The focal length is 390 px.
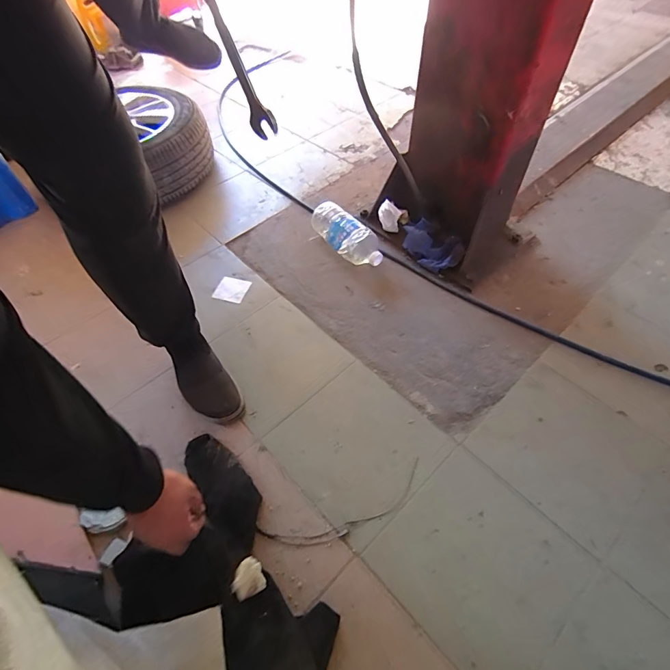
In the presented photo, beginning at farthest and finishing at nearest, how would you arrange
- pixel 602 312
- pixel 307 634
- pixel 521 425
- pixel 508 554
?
pixel 602 312
pixel 521 425
pixel 508 554
pixel 307 634

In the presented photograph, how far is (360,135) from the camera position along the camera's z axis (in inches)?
63.00

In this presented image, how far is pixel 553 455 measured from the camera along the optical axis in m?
0.797

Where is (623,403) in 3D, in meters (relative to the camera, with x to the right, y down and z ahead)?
(0.641, 0.151, 0.858)

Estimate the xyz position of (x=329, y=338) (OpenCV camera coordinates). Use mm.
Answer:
(-15, 8, 983)

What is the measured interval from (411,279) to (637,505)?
699mm

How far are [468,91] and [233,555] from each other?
105.7 cm

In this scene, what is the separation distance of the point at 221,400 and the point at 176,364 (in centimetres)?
13.9

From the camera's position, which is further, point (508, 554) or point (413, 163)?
point (413, 163)

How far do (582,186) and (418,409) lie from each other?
1027 mm

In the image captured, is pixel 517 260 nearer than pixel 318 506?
No

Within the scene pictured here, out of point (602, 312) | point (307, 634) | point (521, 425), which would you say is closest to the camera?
point (307, 634)

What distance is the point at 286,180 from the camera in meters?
1.408

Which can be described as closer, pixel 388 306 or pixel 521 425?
pixel 521 425

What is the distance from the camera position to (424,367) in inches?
36.22

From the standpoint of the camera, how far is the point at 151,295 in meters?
0.734

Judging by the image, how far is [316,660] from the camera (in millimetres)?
615

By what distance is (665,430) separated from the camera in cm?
82.2

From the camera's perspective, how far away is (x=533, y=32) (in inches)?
28.43

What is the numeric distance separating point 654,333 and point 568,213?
0.482 meters

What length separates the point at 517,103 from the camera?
811 millimetres

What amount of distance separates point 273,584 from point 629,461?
0.746 metres

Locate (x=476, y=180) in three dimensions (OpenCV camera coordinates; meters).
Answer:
(0.351, -0.384, 0.961)
